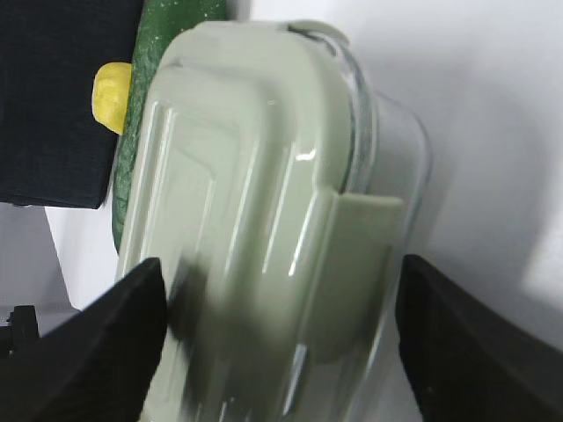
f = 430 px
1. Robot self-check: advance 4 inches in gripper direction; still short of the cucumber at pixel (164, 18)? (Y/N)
Y
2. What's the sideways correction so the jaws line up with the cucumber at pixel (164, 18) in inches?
It's 2 inches to the left.
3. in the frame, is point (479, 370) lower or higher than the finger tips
In the frame, point (479, 370) appears lower than the finger tips.
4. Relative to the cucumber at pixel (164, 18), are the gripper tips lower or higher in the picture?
In the picture, the gripper tips appear lower than the cucumber at pixel (164, 18).
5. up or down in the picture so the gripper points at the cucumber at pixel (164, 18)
The answer is up.
